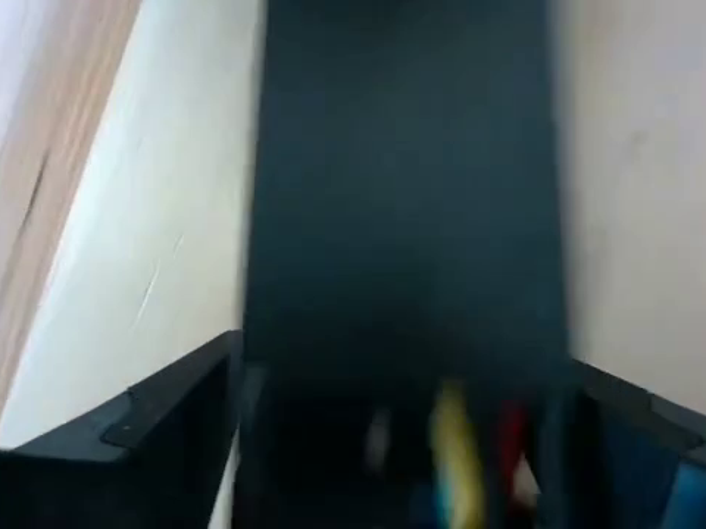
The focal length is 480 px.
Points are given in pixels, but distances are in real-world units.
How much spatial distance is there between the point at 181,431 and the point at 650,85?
0.484 feet

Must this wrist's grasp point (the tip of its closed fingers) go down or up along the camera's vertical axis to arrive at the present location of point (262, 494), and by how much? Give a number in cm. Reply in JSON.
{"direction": "down", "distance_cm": 2.0}

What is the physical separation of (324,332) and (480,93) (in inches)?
2.36

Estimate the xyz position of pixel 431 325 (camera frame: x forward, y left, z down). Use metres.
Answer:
(0.091, -0.015, 0.012)

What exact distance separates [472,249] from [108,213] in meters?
0.091

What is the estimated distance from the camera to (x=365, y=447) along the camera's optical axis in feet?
0.278

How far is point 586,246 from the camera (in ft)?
0.413

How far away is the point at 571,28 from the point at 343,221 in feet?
0.321

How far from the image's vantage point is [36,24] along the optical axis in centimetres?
12.8

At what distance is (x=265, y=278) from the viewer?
90 millimetres

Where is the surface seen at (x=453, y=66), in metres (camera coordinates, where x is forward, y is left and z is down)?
(0.101, -0.021, -0.041)

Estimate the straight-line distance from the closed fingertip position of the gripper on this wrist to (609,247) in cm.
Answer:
6.9

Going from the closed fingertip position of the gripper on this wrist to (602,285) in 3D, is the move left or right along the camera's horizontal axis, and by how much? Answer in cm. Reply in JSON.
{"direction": "right", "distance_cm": 5.9}

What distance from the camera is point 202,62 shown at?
129 millimetres

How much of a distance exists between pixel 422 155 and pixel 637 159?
0.235 ft

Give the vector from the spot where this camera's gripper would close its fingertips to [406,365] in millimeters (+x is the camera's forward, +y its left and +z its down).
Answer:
(-21, -5, -1)

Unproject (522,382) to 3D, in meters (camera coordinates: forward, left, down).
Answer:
(0.090, -0.032, 0.022)

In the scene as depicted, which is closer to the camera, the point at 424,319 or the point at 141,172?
the point at 424,319

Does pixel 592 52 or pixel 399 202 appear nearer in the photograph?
pixel 399 202

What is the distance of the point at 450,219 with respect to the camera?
0.096 meters

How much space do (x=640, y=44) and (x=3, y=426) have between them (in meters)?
0.194

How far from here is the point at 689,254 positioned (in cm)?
12.7

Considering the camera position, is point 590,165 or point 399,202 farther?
point 590,165

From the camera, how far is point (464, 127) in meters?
0.100

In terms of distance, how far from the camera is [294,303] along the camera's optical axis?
0.089m
